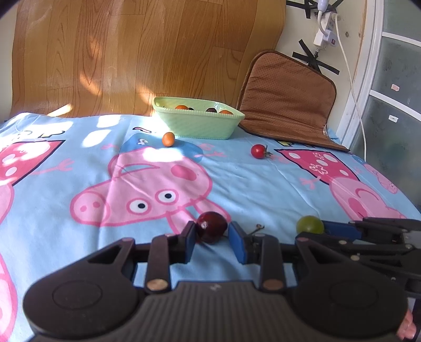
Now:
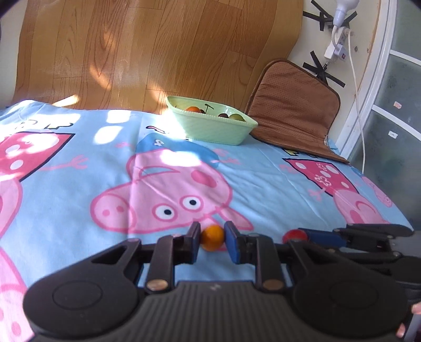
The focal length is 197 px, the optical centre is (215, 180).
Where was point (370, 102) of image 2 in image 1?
[367, 87]
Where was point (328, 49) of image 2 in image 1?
[317, 36]
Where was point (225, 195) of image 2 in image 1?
[203, 187]
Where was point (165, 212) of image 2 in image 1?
[139, 206]
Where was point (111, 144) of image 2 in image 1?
[97, 147]
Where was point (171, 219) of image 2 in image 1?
[144, 212]
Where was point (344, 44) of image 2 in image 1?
[333, 29]
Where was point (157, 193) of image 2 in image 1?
[134, 189]
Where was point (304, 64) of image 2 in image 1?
[294, 53]
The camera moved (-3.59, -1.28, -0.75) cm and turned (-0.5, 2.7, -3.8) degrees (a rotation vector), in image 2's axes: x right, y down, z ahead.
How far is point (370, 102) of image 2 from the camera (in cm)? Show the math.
In image 1: (367, 87)
Lens distortion: too large to triangulate
Estimated depth ≈ 55.8 cm
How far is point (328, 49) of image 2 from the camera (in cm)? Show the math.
In image 1: (317, 36)
Lens distortion: too large to triangulate
Estimated depth ≈ 44.8 cm
